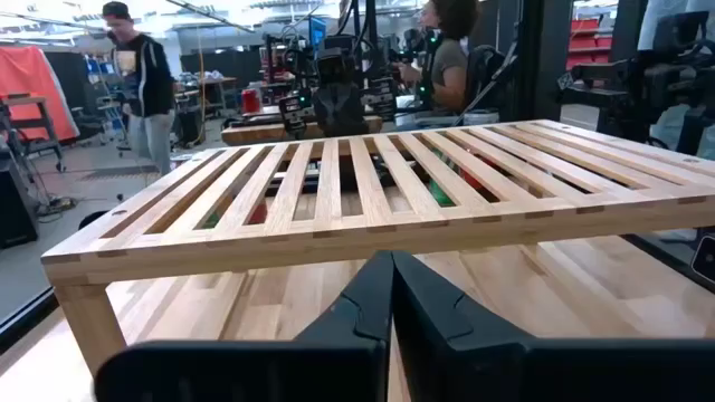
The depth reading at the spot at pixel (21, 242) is 2.872 meters.
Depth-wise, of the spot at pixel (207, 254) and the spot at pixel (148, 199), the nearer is the spot at pixel (207, 254).
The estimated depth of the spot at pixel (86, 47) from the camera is 4.915 meters.
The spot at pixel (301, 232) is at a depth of 0.185 meters.
